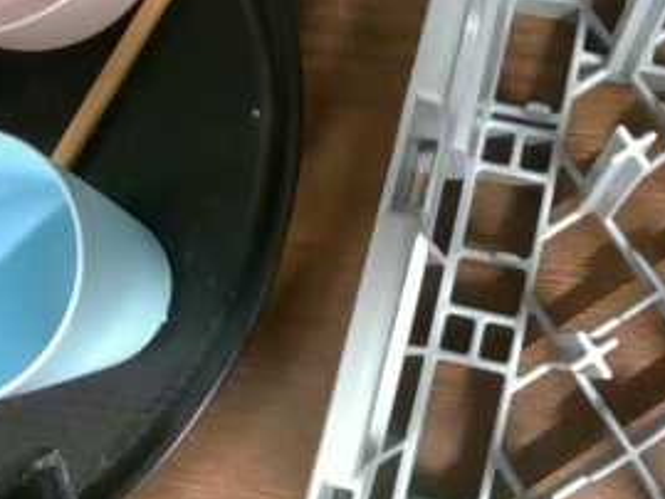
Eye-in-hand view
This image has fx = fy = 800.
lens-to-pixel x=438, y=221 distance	0.29 m
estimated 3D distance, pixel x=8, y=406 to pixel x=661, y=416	0.24 m
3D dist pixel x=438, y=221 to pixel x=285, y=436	0.09 m
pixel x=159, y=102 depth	0.32 m
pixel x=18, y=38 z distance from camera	0.29 m
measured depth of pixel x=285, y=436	0.30 m
